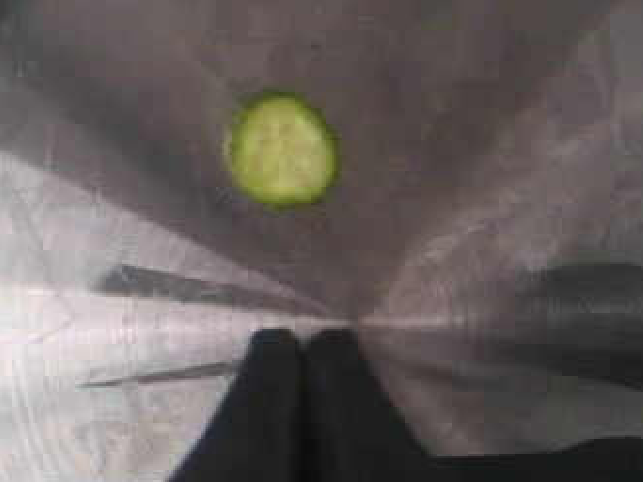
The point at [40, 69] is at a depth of 20.7 centimetres.
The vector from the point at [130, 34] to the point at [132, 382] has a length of 7.5 centimetres.
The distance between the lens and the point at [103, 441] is 21.2 centimetres.
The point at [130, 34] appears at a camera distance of 20.8 centimetres.
